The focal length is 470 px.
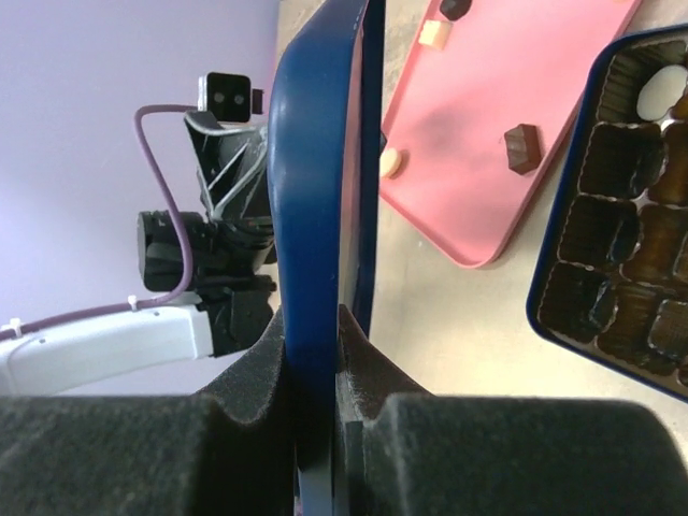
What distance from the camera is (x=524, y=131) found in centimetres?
37.1

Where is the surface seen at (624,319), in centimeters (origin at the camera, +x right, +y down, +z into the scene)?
(16.1, 3.6, 27.5)

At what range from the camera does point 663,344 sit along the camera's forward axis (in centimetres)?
28.0

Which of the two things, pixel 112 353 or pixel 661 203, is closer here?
pixel 661 203

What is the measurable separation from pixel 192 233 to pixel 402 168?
0.240 m

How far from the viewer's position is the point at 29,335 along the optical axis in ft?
1.220

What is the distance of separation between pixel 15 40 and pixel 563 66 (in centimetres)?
73.0

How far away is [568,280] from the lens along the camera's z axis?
0.307 m

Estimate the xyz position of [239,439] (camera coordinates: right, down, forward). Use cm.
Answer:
(-0.9, 1.5, 3.9)

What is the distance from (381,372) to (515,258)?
32.5cm

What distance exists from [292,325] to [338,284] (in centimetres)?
1.2

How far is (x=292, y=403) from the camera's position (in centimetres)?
7.2

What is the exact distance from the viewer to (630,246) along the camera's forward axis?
30.5 cm

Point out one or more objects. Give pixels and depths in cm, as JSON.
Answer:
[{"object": "blue lid", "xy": [318, 160], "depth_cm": 7.7}]

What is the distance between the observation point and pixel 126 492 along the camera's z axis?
29mm

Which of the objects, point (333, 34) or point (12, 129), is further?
point (12, 129)

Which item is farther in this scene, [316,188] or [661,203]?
[661,203]

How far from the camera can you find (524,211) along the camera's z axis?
1.237 ft
